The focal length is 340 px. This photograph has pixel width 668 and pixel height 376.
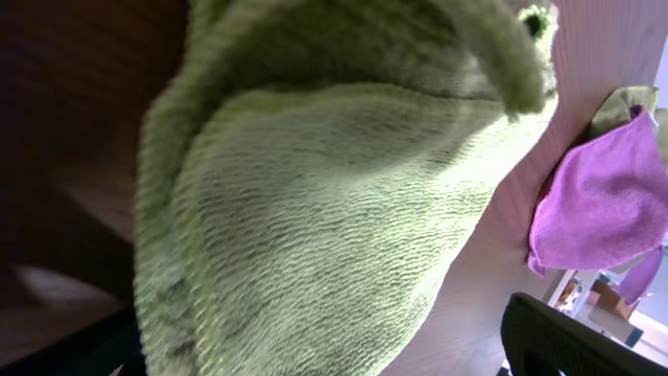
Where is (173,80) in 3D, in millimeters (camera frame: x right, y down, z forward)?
(-36, -24, 74)

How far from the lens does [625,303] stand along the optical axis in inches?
70.52

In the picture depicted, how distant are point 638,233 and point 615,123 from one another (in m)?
0.125

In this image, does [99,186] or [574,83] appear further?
[574,83]

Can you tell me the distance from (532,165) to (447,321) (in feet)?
0.537

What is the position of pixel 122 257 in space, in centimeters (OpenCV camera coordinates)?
(-5.3, 1.7, 8.3)

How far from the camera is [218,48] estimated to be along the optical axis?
0.211ft

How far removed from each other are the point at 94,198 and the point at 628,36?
449 millimetres

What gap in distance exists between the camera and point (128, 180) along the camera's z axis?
3.00 inches

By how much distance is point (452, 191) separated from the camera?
0.137m

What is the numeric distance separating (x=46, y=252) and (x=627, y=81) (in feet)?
1.890

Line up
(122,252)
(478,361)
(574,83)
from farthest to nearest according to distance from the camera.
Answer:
(478,361) > (574,83) > (122,252)

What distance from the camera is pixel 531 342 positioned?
0.081 meters

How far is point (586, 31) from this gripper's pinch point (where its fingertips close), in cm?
27.4

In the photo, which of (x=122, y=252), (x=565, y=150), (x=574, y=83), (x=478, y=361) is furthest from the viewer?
(x=478, y=361)

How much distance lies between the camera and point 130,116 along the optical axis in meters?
0.071

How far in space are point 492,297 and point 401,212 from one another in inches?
14.71

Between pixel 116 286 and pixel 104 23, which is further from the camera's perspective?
pixel 116 286

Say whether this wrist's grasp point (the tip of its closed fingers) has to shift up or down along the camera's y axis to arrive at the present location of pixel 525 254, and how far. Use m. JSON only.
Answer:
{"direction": "down", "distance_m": 0.055}

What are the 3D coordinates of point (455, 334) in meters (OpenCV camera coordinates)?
(0.132, 0.162, 0.374)

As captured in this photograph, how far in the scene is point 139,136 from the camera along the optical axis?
74 millimetres

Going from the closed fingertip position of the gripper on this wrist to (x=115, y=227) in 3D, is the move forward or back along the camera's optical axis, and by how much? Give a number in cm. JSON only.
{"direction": "back", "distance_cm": 1.7}

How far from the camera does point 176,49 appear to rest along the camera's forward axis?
0.234 ft

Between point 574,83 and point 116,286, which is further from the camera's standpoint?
point 574,83

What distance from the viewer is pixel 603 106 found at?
378 mm

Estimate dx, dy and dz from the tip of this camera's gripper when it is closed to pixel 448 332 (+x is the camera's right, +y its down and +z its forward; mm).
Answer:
(116, 114, 252)

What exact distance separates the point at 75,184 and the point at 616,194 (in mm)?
475
